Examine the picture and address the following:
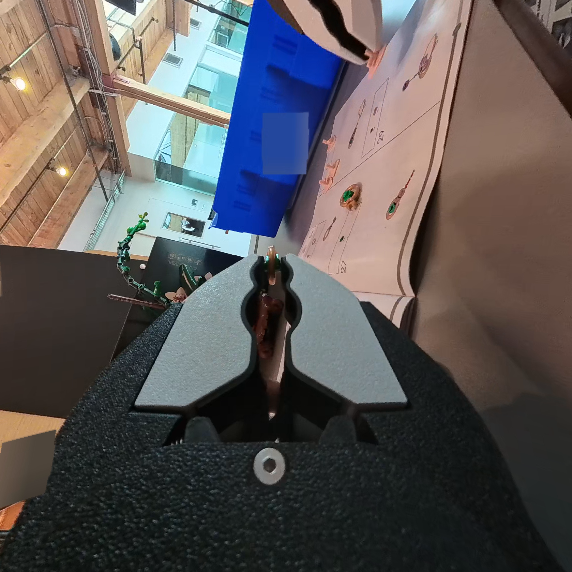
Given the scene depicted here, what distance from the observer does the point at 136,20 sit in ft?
14.21

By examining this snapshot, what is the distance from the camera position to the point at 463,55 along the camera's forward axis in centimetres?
13.3

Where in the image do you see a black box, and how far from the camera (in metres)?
(173,267), 0.414 metres

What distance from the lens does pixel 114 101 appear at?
4.13m

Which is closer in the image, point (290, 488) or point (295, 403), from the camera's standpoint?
point (290, 488)

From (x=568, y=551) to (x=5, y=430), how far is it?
61.0cm

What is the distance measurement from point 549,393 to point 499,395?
0.042ft

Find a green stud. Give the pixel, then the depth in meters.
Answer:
[272,264], 0.132 meters

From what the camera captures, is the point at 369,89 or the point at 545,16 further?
the point at 369,89

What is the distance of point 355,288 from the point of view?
6.86 inches

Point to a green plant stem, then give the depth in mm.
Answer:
[122,256], 357 mm

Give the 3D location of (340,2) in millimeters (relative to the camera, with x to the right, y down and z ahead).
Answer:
(34, -178, 168)

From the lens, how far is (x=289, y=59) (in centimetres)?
28.9

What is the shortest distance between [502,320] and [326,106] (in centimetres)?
34.0

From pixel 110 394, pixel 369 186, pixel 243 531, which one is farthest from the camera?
pixel 369 186

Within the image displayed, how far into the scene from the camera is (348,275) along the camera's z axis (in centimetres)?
18.2

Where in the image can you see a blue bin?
[272, 125]

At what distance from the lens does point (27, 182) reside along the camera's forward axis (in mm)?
3463

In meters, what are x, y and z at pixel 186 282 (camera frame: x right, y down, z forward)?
(-0.140, -0.005, 0.376)

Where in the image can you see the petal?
(376, 57)

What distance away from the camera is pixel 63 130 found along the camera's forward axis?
388.6 centimetres

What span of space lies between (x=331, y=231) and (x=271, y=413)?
156mm
